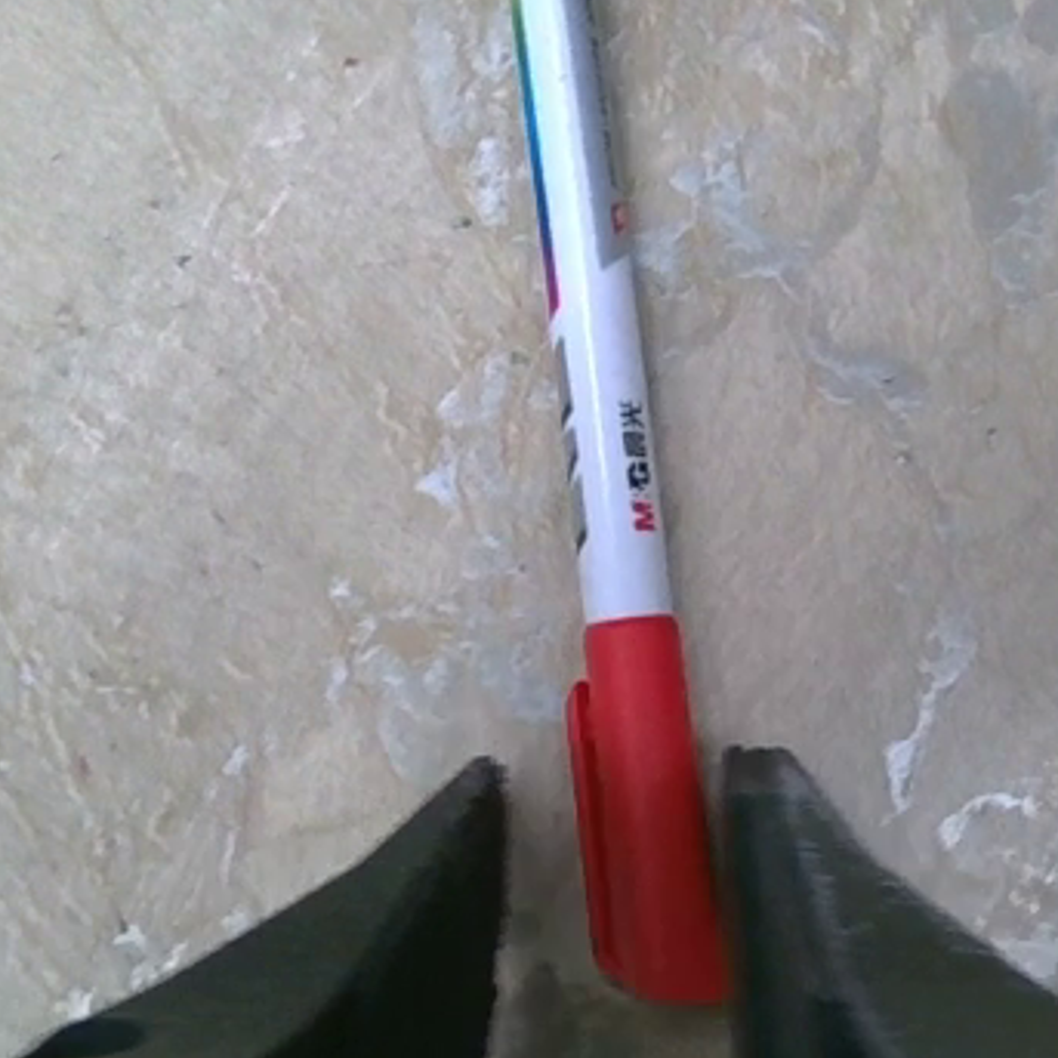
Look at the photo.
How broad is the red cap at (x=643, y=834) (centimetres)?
1.4 cm

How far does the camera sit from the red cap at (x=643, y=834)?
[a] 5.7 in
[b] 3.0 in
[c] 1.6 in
[a]

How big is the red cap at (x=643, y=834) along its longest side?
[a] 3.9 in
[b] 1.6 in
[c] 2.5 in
[b]

